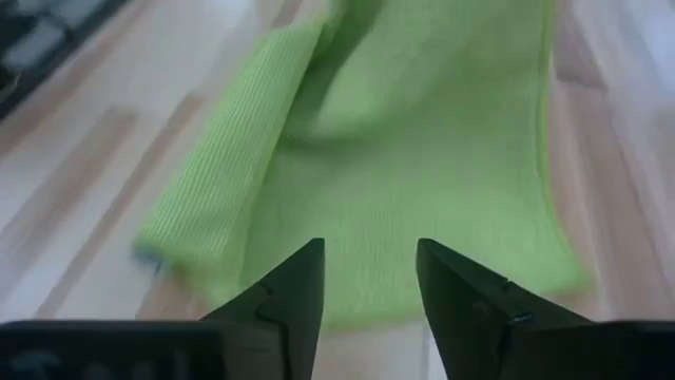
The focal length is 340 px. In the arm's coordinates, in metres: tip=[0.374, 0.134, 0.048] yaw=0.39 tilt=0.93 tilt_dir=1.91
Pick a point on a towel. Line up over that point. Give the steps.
Towel: at (371, 147)
Going straight down, the gripper lands at: (350, 303)
Error right in the picture ~ 0.014 m
Error up in the picture ~ 0.094 m
Picture right, in the arm's axes = (cos(yaw), sin(yaw)) = (cos(0.39), sin(0.39)) = (0.925, 0.380)
Picture up, in the arm's axes = (-sin(yaw), cos(yaw)) = (-0.380, 0.925)
Move = error right * picture right + error up * picture up = 0.014 * (0.925, 0.380) + 0.094 * (-0.380, 0.925) = (-0.023, 0.092) m
Goal = tip + move = (0.374, 0.134) + (-0.023, 0.092) = (0.351, 0.226) m
Distance to move = sqrt((-0.023)**2 + 0.092**2) = 0.095 m
Lined up before the move (within 0.02 m)? 0.095 >= 0.02, so no
